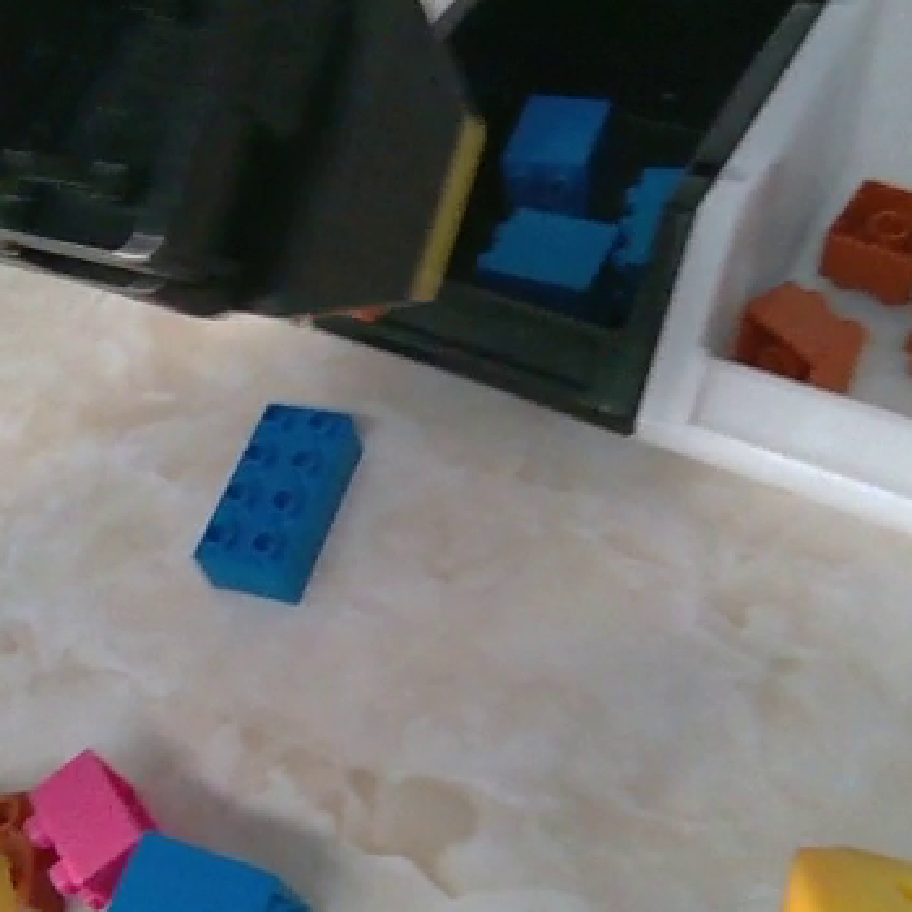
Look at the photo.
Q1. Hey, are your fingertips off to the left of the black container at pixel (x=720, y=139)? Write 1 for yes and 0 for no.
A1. 1

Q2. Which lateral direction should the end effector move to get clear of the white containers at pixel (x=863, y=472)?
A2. Left.

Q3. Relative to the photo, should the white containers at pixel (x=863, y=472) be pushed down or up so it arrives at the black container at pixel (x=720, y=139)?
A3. Up.

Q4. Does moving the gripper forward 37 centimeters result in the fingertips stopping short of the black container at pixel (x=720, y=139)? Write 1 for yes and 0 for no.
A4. 0

